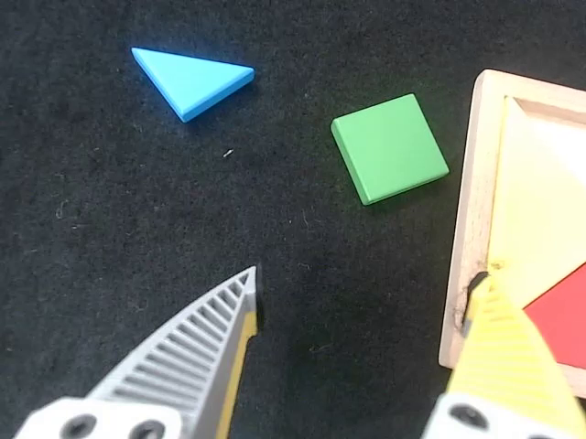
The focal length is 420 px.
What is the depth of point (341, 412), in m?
0.148
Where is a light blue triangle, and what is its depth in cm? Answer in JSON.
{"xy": [193, 81], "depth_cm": 15.9}
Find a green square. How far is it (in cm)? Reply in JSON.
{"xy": [389, 147], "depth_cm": 15.9}
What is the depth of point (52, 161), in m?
0.157
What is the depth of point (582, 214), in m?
0.167
